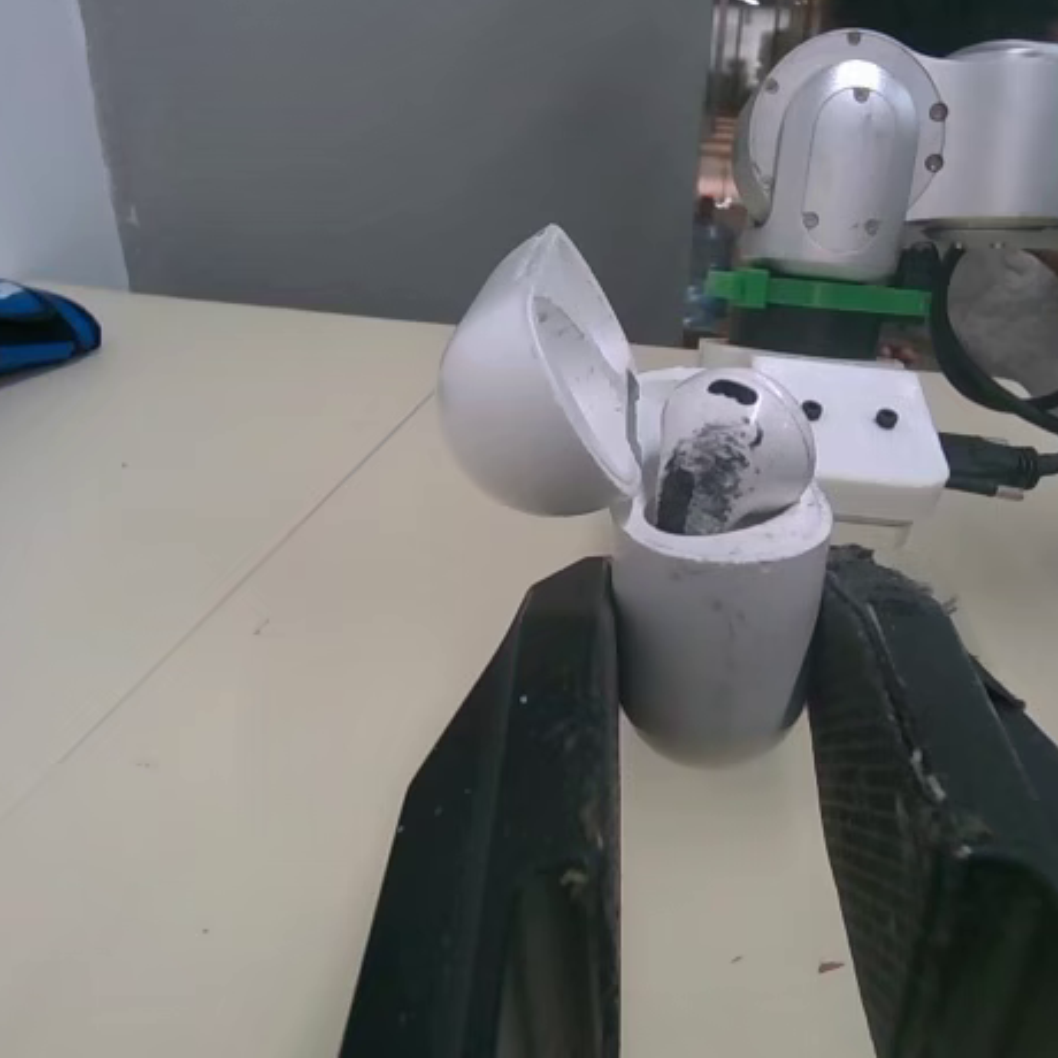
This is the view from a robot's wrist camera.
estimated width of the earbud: 1.4 centimeters.
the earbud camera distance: 7.9 centimeters.
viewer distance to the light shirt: 87.0 centimeters.
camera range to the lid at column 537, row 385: 7.5 centimeters.
